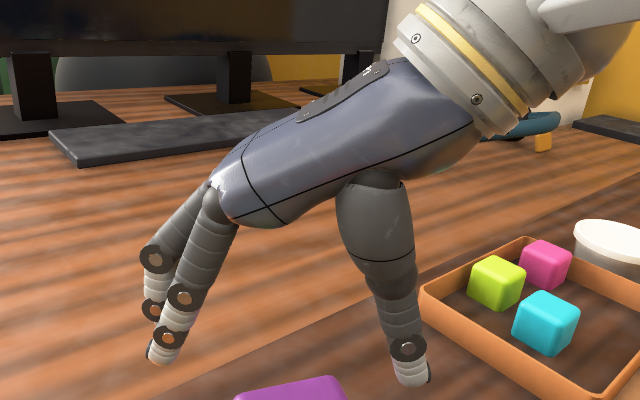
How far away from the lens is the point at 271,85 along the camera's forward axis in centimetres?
144.0

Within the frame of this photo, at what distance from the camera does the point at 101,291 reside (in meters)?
0.44

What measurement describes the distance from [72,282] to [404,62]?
399 millimetres

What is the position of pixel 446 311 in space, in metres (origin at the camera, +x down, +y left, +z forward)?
(0.095, -0.108, 0.410)

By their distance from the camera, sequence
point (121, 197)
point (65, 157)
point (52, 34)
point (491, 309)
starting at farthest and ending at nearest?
point (52, 34) > point (65, 157) > point (121, 197) > point (491, 309)

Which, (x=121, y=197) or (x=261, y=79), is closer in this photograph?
(x=121, y=197)

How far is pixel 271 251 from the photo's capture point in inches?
21.14

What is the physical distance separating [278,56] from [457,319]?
2282 millimetres

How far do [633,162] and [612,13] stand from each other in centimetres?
107.3

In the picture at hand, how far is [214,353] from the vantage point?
38.2 centimetres

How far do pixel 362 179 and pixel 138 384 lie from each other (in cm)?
26.6

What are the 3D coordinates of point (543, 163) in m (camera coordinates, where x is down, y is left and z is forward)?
(-0.072, -0.441, 0.948)

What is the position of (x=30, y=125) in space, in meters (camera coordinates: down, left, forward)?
(-0.130, 0.504, 0.836)

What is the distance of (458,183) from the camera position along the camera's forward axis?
79.7 cm

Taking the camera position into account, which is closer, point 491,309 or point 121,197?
point 491,309

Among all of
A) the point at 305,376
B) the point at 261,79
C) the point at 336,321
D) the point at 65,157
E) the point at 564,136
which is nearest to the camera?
the point at 305,376

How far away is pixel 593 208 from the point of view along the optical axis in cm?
72.6

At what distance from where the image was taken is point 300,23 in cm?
117.3

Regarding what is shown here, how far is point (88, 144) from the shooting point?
75.5cm

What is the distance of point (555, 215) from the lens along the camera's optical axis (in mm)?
687

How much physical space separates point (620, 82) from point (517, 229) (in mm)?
990

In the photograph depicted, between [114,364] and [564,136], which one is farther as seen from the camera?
[564,136]

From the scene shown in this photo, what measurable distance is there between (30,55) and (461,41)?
883mm
